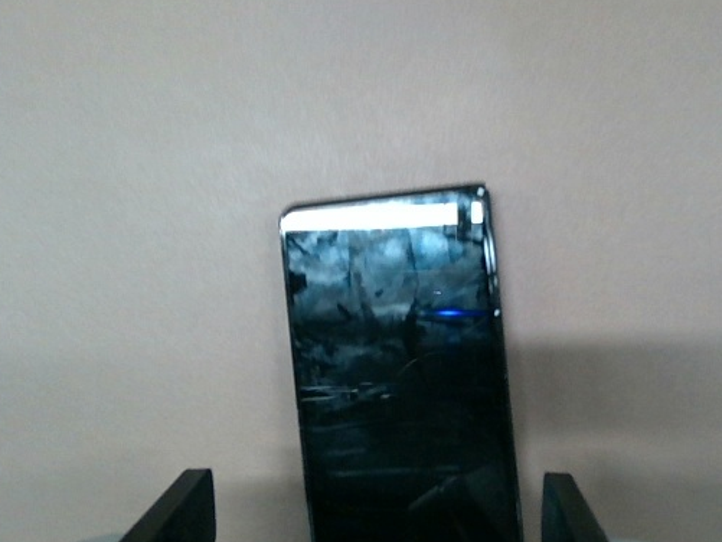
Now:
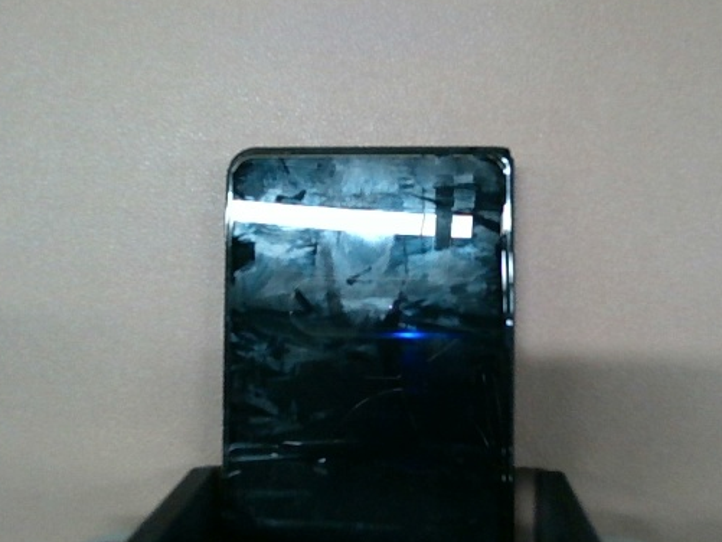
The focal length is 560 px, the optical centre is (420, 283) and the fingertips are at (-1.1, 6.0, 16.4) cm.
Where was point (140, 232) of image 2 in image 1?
[220, 273]
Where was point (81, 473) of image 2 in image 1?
[197, 454]
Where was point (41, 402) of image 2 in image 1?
[162, 405]
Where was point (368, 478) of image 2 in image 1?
[407, 437]
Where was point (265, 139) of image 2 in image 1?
[303, 192]
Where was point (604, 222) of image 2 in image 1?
[576, 227]
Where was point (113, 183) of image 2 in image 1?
[195, 239]
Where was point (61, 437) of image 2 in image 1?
[179, 429]
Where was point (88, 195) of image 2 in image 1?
[179, 249]
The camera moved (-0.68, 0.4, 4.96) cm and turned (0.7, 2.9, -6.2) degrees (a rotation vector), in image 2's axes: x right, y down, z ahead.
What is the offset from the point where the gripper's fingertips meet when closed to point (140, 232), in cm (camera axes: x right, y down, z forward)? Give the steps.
In image 1: (220, 273)
Lens distortion: small
Corrected for the turn = (220, 273) rotated by (-0.7, -2.9, 6.2) degrees = (190, 256)
Disparity in x = 190 - 140 = 50 px
Pixels from centre = 190 - 420 = -230 px
Depth = (focal length * move right - pixels from centre * move ahead) / disparity = (560 * (-0.68) - (-230) * 4.96) / 50 = (-380.8 - (-1140.8)) / 50 = 760 / 50 = 15.2 cm
Right of the camera = (x - centre x) * depth / focal length = (140 - 420) * 15.2 / 560 = -7.6 cm
Down from the camera = (y - centre y) * depth / focal length = (232 - 283) * 15.2 / 560 = -1.4 cm
From the fingertips = (right, down, depth) - fingertips = (-7.6, -1.4, 15.2) - (-1.1, 6.0, 16.4) = (-6.5, -7.4, -1.2) cm
Between the fingers? no
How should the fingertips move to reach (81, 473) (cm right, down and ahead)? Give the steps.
In image 1: (197, 454)
Lens distortion: small
Corrected for the turn = (197, 454) rotated by (-0.7, -2.9, 6.2) degrees = (144, 438)
Disparity in x = 144 - 81 = 63 px
Pixels from centre = 144 - 420 = -276 px
Depth = (focal length * move right - pixels from centre * move ahead) / disparity = (560 * (-0.68) - (-276) * 4.96) / 63 = (-380.8 - (-1368.96)) / 63 = 988.16 / 63 = 15.7 cm
Right of the camera = (x - centre x) * depth / focal length = (81 - 420) * 15.7 / 560 = -9.5 cm
Down from the camera = (y - centre y) * depth / focal length = (473 - 283) * 15.7 / 560 = 5.3 cm
From the fingertips = (right, down, depth) - fingertips = (-9.5, 5.3, 15.7) - (-1.1, 6.0, 16.4) = (-8.4, -0.7, -0.7) cm
Between the fingers? no
